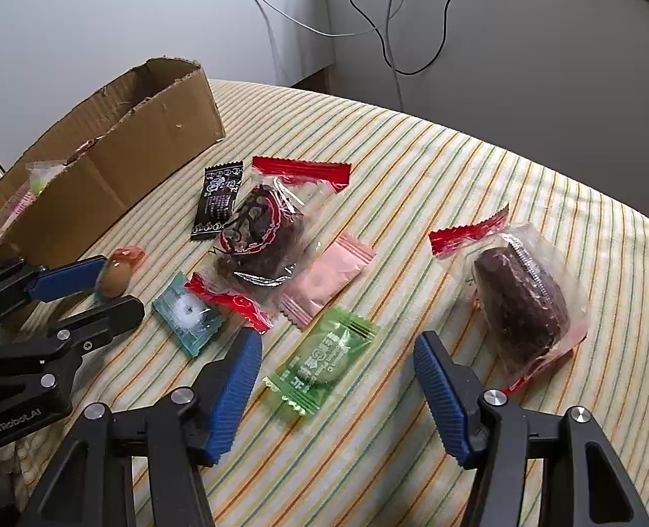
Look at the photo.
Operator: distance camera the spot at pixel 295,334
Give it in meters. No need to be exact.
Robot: Roughly 0.13 meters from the viewpoint.
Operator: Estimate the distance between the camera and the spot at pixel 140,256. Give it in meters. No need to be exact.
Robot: Roughly 0.17 meters.
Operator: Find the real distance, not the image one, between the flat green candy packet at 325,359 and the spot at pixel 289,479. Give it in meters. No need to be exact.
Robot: Somewhere around 0.05 meters.
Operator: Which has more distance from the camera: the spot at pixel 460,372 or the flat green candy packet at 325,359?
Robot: Looks like the flat green candy packet at 325,359.
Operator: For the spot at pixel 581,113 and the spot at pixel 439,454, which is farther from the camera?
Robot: The spot at pixel 581,113 is deeper.
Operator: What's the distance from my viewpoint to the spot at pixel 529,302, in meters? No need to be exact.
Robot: It's roughly 0.09 meters from the lens.
